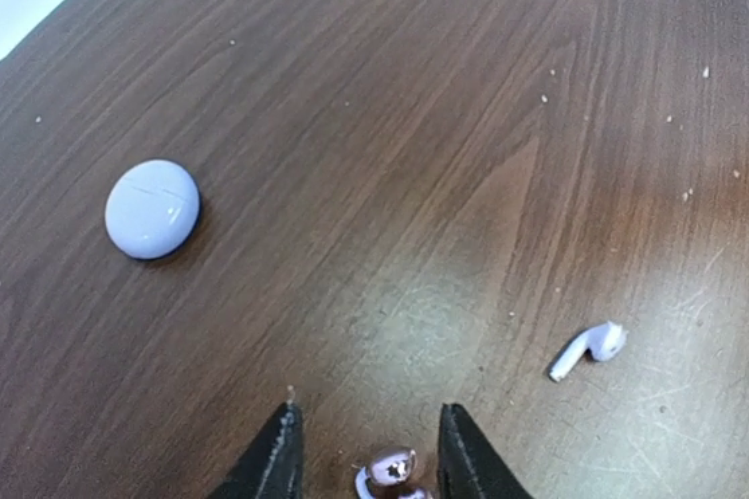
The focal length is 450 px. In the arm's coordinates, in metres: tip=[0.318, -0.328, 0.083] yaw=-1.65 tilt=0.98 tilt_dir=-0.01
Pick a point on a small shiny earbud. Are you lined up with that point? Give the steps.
Small shiny earbud: pixel (389, 472)
Spot straight below the gripper: (390, 431)
Gap right in the picture ~ -0.001 m
Gap up in the picture ~ -0.016 m
Picture right, in the arm's axes = (cos(yaw), sin(yaw)) = (cos(-1.65), sin(-1.65)) = (-0.079, -0.997)
Picture up, in the arm's axes = (-sin(yaw), cos(yaw)) = (0.997, -0.079)
Move = gap right * picture right + gap up * picture up = -0.001 * (-0.079, -0.997) + (-0.016) * (0.997, -0.079) = (-0.016, 0.002) m
Target = tip + move = (0.318, -0.328) + (-0.016, 0.002) = (0.302, -0.326) m
Distance to move = sqrt((-0.016)**2 + 0.002**2) = 0.016 m
Lined up (within 0.02 m)? 0.016 < 0.02, so yes
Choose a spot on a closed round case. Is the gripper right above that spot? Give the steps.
Closed round case: pixel (152, 209)
Spot straight below the gripper: (390, 431)
Gap right in the picture ~ -0.105 m
Gap up in the picture ~ 0.088 m
Picture right, in the arm's axes = (cos(yaw), sin(yaw)) = (cos(-1.65), sin(-1.65)) = (-0.079, -0.997)
Picture up, in the arm's axes = (-sin(yaw), cos(yaw)) = (0.997, -0.079)
Move = gap right * picture right + gap up * picture up = -0.105 * (-0.079, -0.997) + 0.088 * (0.997, -0.079) = (0.096, 0.098) m
Target = tip + move = (0.318, -0.328) + (0.096, 0.098) = (0.414, -0.230) m
Distance to move = sqrt(0.096**2 + 0.098**2) = 0.137 m
Lined up (within 0.02 m)? 0.137 >= 0.02, so no
